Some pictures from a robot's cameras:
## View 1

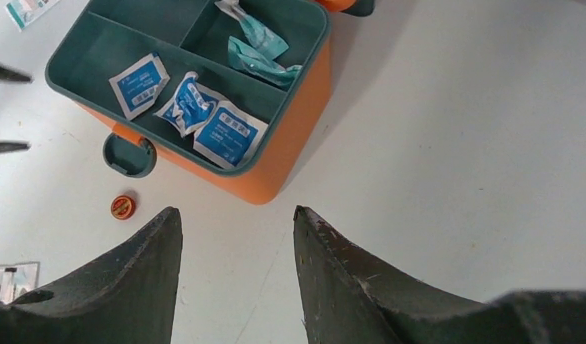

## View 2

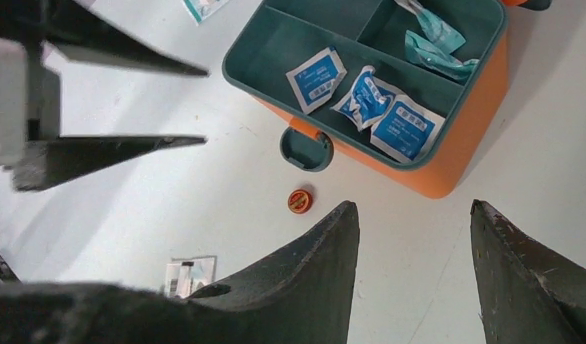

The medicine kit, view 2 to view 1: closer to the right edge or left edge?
left edge
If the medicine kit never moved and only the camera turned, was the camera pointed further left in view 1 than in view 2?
no
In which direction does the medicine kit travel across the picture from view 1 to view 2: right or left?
right
